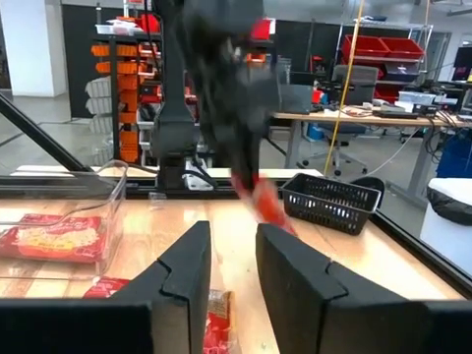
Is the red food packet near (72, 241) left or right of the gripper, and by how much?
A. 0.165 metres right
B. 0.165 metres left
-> B.
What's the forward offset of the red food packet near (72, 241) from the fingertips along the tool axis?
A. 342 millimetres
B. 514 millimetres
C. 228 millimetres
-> C.
